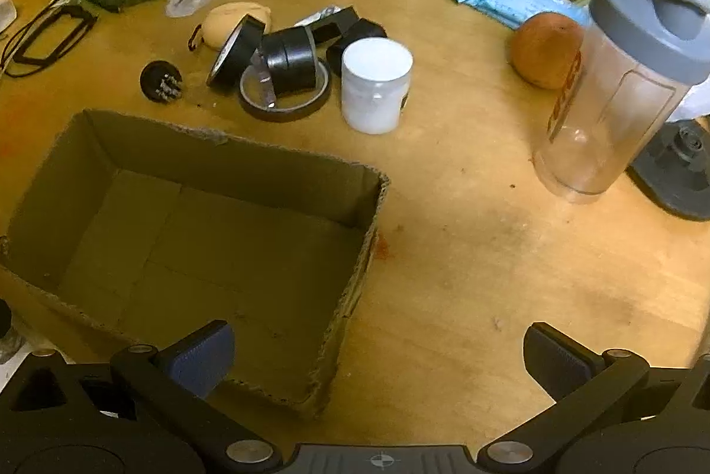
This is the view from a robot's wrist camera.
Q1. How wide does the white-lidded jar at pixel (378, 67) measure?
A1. roughly 51 mm

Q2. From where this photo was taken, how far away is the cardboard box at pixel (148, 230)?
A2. The depth is 296 mm.

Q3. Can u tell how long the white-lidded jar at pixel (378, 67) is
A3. 78 mm or so.

